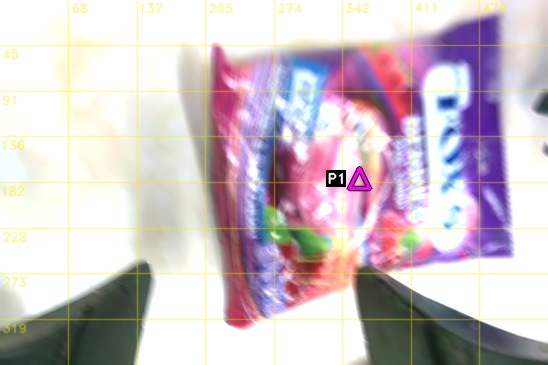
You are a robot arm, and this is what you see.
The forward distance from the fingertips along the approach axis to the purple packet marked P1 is 51 mm.
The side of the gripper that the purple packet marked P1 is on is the right.
